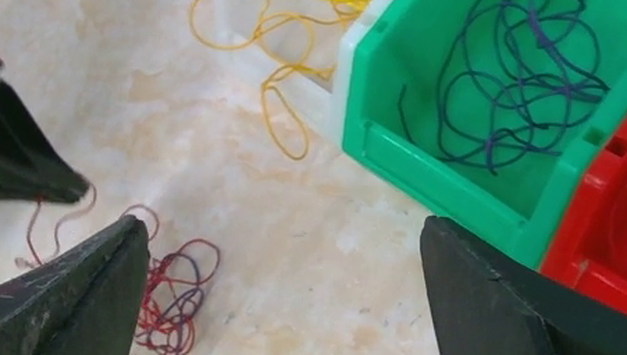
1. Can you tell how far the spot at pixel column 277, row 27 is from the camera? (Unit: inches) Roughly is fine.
15 inches
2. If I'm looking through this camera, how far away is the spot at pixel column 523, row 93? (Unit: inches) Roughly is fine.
13 inches
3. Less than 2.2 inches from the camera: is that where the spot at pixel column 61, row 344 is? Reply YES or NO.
NO
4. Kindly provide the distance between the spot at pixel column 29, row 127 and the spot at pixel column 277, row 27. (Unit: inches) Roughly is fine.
6 inches
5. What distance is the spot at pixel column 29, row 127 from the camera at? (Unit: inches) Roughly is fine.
13 inches
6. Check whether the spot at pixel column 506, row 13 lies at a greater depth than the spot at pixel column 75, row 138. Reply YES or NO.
NO
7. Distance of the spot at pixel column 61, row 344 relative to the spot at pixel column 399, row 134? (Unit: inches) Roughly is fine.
10 inches
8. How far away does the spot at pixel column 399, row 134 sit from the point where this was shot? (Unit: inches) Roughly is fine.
13 inches
